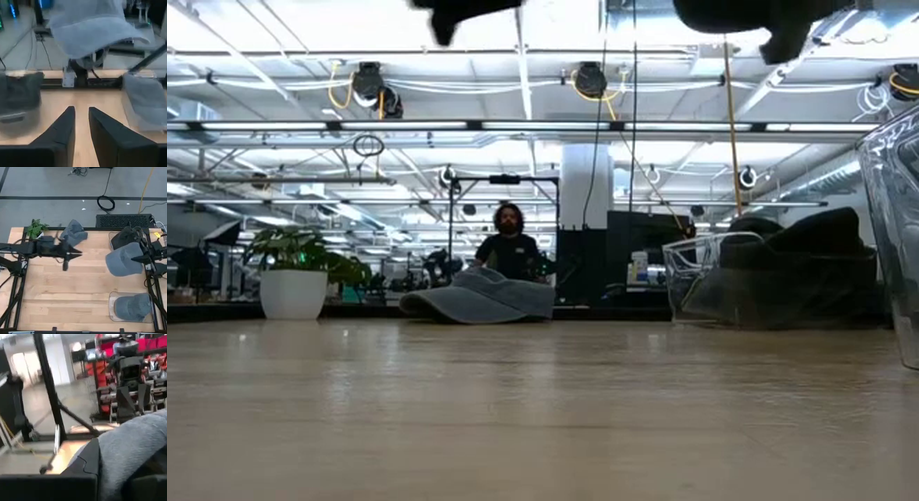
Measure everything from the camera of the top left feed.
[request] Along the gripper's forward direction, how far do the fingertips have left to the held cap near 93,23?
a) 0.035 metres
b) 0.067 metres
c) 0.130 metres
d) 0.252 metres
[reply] d
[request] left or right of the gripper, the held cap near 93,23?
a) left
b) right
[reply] b
